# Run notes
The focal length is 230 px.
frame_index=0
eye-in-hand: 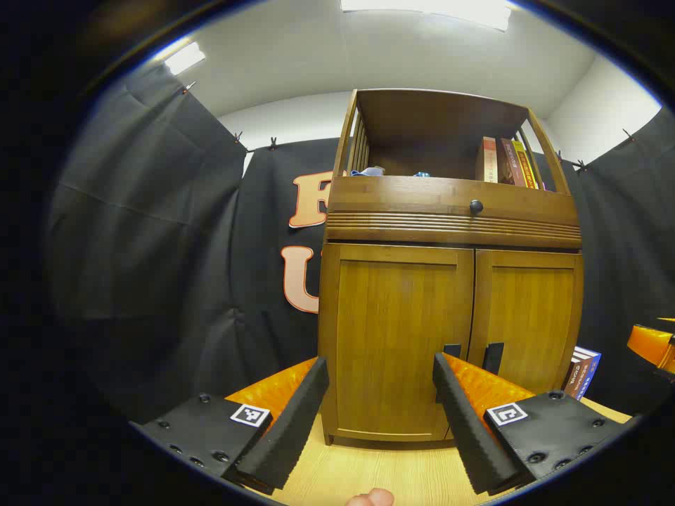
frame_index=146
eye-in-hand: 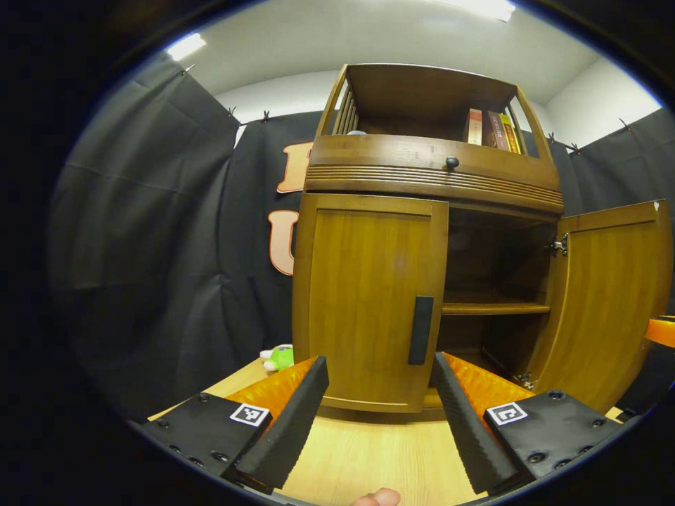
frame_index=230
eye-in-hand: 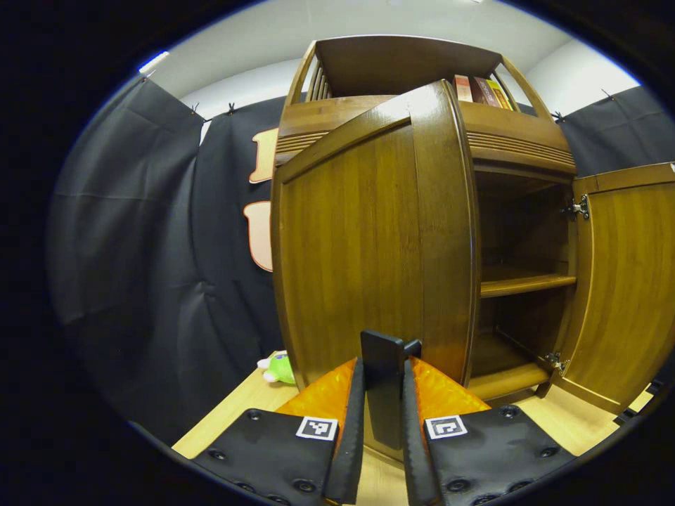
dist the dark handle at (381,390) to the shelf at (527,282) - 15.4 in
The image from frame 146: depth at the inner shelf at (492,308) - 15.1 in
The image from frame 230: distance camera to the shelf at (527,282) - 12.2 in
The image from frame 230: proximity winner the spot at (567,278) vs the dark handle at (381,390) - the dark handle at (381,390)
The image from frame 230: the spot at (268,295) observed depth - 38.4 in
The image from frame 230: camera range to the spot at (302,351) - 12.3 in
